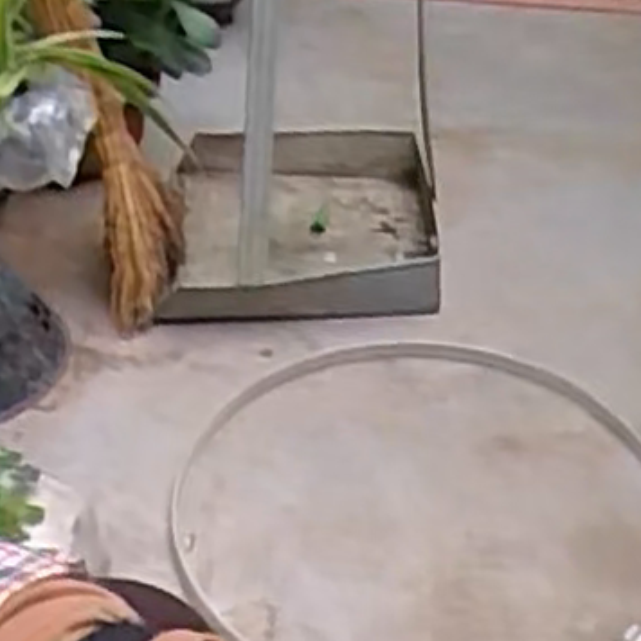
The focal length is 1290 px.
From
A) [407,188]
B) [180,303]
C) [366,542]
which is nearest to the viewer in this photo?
[366,542]

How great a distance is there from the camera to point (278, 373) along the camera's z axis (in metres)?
1.244

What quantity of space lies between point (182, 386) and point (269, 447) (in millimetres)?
125

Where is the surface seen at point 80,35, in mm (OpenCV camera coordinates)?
(-205, -243, 1086)

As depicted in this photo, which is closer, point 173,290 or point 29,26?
point 29,26

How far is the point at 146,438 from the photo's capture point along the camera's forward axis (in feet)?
3.807

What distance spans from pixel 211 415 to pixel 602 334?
1.330 ft

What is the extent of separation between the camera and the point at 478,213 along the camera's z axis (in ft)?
4.702

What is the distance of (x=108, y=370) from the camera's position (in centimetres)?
125.2

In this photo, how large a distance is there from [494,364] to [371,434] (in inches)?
6.18

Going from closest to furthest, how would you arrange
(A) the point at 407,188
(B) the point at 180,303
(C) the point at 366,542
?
(C) the point at 366,542 → (B) the point at 180,303 → (A) the point at 407,188

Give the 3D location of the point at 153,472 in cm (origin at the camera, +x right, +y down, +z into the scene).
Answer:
(-14.4, 13.1, 113.0)

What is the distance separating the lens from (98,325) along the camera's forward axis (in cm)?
127.9

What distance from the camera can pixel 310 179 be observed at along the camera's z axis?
5.114 ft

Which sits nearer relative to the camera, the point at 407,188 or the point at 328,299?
the point at 328,299

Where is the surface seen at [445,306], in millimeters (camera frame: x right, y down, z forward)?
(128, -15, 1321)

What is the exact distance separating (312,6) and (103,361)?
0.948 meters

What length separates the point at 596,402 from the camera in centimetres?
120.2

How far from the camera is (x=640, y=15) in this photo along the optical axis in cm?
194.6

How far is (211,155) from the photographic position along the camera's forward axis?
151.5cm

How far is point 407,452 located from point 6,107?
459mm

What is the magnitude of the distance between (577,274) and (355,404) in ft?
1.119
